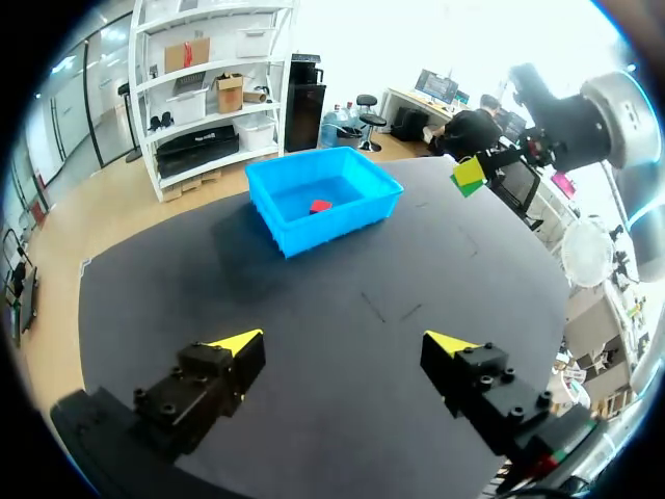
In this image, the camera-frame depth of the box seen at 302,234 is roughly 29.4 cm.
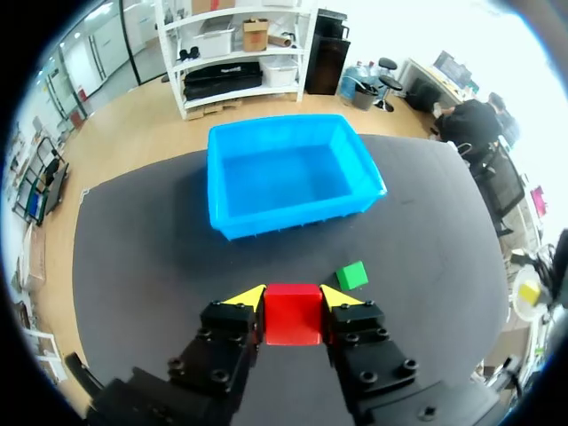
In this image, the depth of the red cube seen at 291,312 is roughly 9.2 cm.
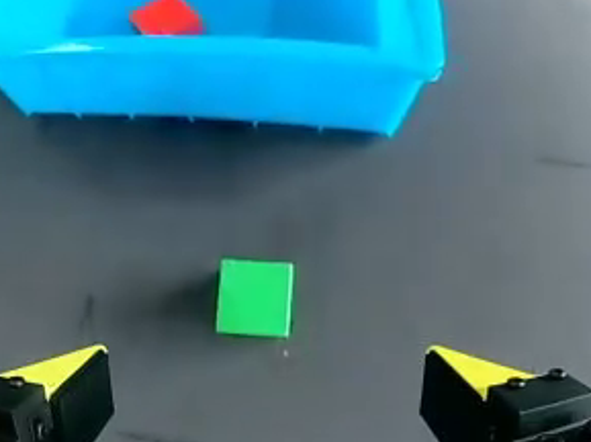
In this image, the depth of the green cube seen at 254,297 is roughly 17.3 cm.
